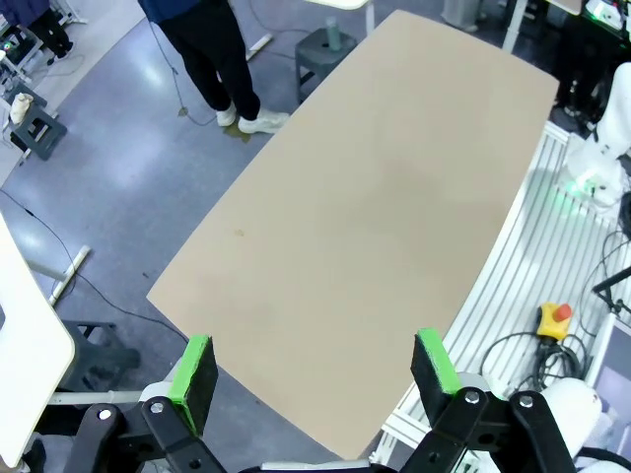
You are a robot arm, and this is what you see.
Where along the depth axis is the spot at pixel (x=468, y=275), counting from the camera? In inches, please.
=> 27.9 in.
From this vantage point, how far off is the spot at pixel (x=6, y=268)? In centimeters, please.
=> 91.0 cm.
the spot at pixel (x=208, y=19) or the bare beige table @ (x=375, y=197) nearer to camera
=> The bare beige table @ (x=375, y=197).
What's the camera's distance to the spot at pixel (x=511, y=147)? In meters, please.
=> 0.795 m.
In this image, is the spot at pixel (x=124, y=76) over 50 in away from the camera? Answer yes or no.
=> Yes.
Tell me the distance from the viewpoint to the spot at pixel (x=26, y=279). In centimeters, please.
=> 87.7 cm.
